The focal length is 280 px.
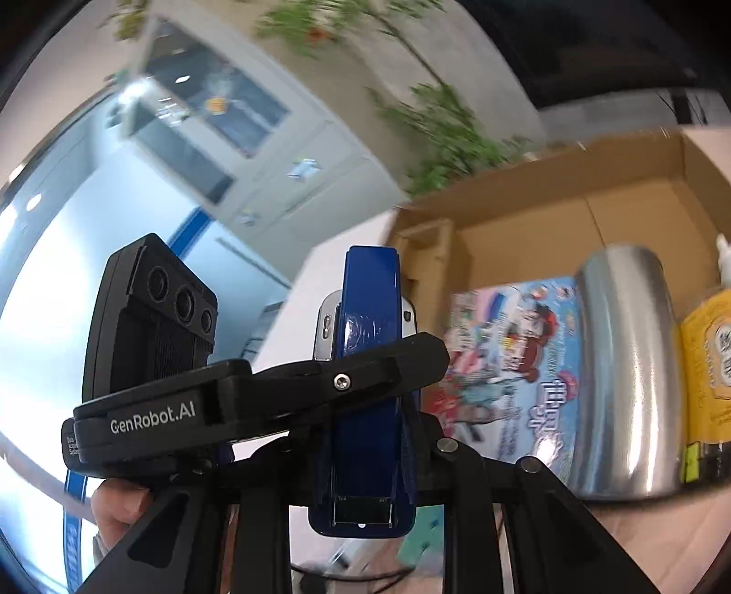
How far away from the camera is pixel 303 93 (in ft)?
1.737

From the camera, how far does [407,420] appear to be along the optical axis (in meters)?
0.092

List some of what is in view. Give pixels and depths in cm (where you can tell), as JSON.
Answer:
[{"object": "colourful printed carton", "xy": [511, 365], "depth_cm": 20.6}, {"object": "box", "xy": [548, 214], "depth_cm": 29.2}, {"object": "pastel cube", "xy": [420, 539]}, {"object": "yellow bottle", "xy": [708, 365]}, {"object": "steel tumbler", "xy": [626, 365]}]

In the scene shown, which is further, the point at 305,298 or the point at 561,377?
the point at 305,298

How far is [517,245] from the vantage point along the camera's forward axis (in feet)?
1.012

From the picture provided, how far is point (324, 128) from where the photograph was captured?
2.015 ft

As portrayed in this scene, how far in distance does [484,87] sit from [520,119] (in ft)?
0.538

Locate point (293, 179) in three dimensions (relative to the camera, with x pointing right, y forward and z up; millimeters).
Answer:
(-223, 802, 434)

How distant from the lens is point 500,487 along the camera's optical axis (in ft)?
0.208

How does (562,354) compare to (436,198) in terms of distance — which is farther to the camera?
(436,198)

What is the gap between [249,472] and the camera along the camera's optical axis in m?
0.066

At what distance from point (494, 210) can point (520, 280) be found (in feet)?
0.414

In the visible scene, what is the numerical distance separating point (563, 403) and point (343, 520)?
0.169 meters

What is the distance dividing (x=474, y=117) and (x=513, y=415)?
3.191ft

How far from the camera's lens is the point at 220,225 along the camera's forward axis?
116.9 centimetres

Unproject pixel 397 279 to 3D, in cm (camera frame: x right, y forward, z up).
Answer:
(1.5, 12.5, 1.6)

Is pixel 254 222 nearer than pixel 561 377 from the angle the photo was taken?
No

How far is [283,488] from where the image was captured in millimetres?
64
